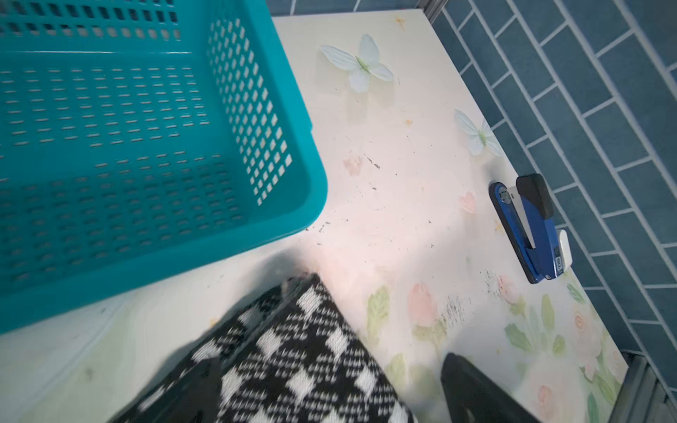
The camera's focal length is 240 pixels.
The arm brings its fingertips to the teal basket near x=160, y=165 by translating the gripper one hundred sixty-one millimetres to the left, thirty-four millimetres up and one hundred sixty-two millimetres forward.
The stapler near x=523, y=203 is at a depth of three hundred seventy-three millimetres.
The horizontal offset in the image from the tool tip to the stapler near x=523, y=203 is three hundred two millimetres to the right.
